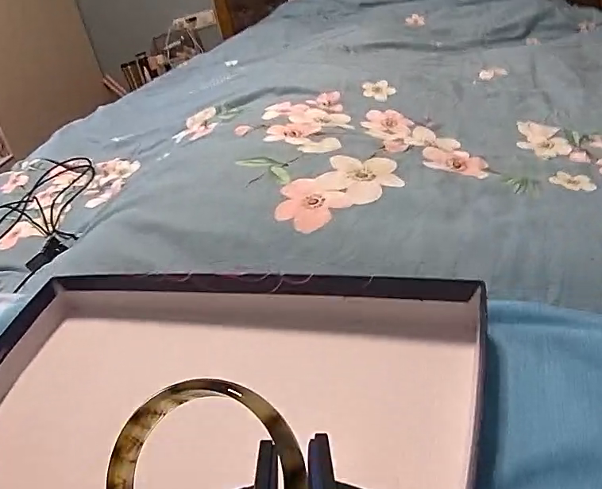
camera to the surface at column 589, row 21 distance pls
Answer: I'd say 1.32 m.
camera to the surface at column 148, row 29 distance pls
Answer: I'd say 2.50 m.
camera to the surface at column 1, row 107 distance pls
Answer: I'd say 2.13 m.
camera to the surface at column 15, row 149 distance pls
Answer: I'd say 2.23 m.
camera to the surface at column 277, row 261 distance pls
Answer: I'd say 0.46 m.
